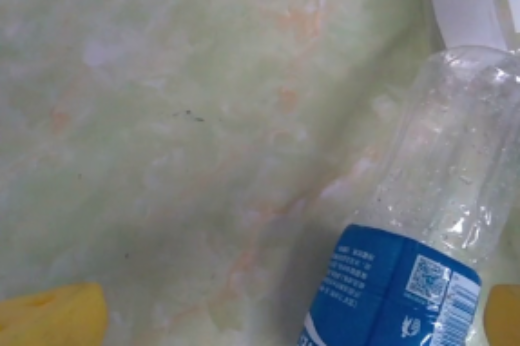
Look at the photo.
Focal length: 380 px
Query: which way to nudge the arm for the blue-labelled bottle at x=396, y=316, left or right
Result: right
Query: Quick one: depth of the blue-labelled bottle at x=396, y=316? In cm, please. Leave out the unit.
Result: 13.4
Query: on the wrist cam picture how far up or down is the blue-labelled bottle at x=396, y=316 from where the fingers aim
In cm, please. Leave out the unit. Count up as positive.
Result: -4.2
